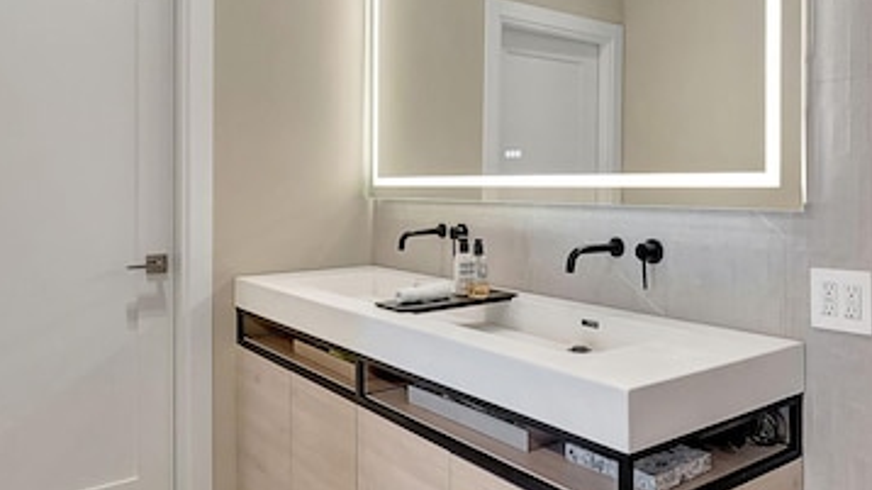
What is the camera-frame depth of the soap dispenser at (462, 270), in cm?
221.9
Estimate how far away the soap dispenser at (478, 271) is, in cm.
222.3
